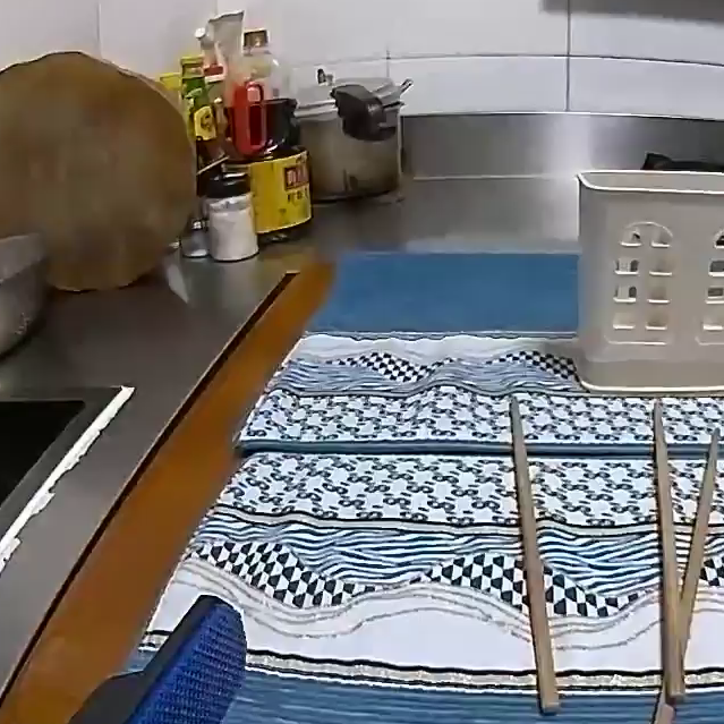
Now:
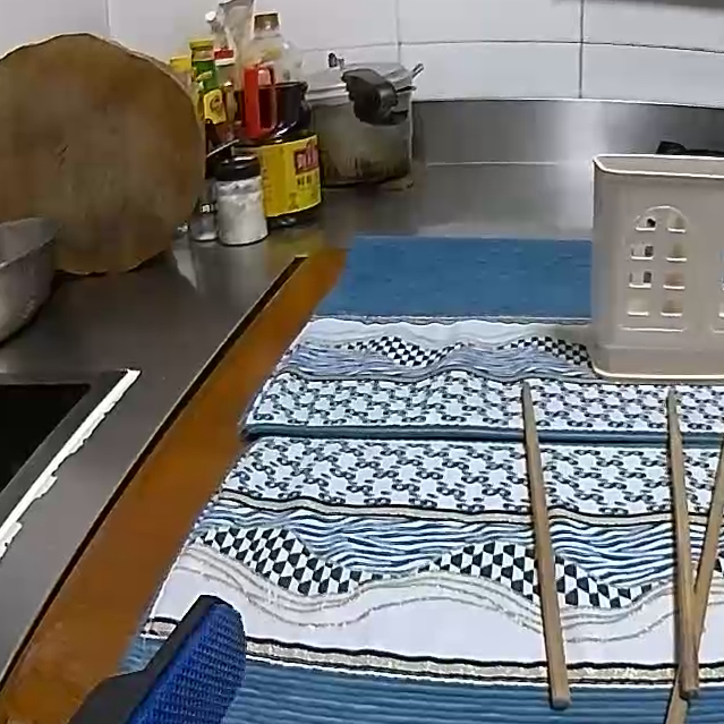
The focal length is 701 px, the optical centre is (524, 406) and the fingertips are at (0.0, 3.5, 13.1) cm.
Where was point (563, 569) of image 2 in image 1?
[552, 579]
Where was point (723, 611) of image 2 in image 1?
[709, 618]
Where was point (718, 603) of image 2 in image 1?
[704, 610]
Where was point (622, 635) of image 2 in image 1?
[610, 642]
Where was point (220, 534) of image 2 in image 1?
[215, 548]
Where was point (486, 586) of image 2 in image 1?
[476, 596]
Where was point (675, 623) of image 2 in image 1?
[662, 631]
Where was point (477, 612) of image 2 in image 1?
[468, 622]
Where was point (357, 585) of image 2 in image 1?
[350, 597]
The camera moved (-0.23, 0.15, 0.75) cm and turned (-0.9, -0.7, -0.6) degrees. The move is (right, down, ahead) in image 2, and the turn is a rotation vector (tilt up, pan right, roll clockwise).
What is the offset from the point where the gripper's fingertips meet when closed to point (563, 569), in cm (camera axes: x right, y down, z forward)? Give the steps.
In image 1: (552, 579)
Lens distortion: small
Corrected for the turn = (552, 579) rotated by (0.9, 0.7, 0.6) degrees = (559, 568)
Shift in x = 559 − 563 = -4 px, too small to triangulate
Estimated depth ≈ 31.8 cm
Right of the camera ≈ 1.8 cm
Down from the camera ≈ 7.6 cm
Offset = (right, down, depth) − fingertips = (1.8, 7.6, 31.8) − (0.0, 3.5, 13.1) = (1.8, 4.1, 18.7) cm
Between the fingers? no
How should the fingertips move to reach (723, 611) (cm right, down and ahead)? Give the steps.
In image 1: (709, 618)
Lens distortion: too large to triangulate
Estimated depth ≈ 29.8 cm
Right of the camera ≈ 9.0 cm
Down from the camera ≈ 9.3 cm
Offset = (right, down, depth) − fingertips = (9.0, 9.3, 29.8) − (0.0, 3.5, 13.1) = (9.0, 5.8, 16.7) cm
Between the fingers? no
